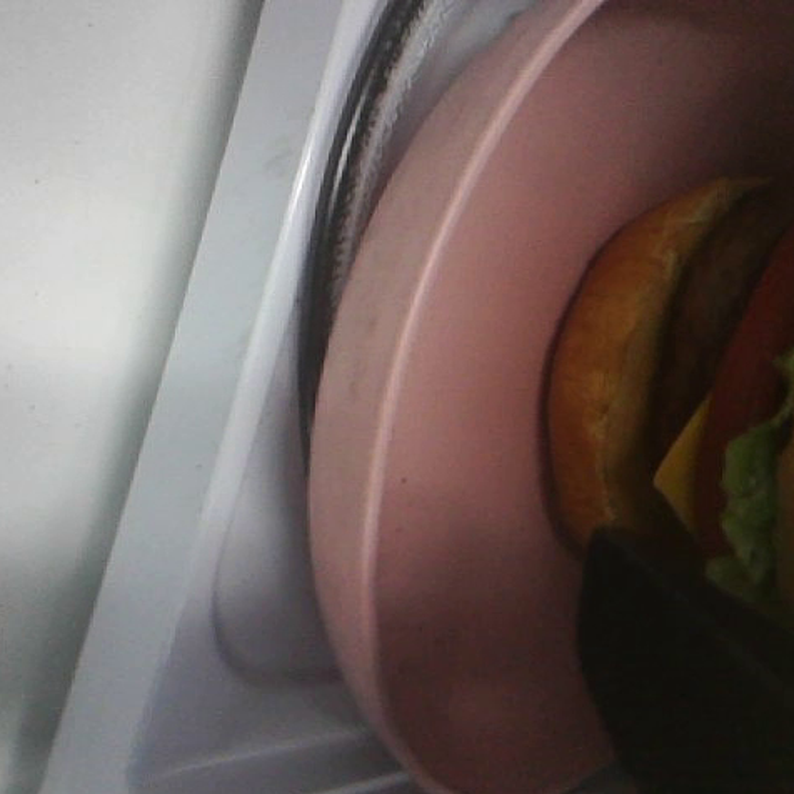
Is the pink plate at (x=601, y=107) outside the sphere of radius 3 inches centered on the gripper fingertips?
Options: No | Yes
=> Yes
Does pushing the gripper 7 inches ahead make its fingertips undershoot the burger at (x=701, y=376)?
Options: Yes | No
=> No
Image-space vertical direction needed to move the burger at (x=701, y=376) onto the pink plate at (x=601, y=107): up or down?
Options: up | down
=> up
From the burger at (x=701, y=376), is the gripper toward the left or right edge of the image?
Options: right | left
=> left
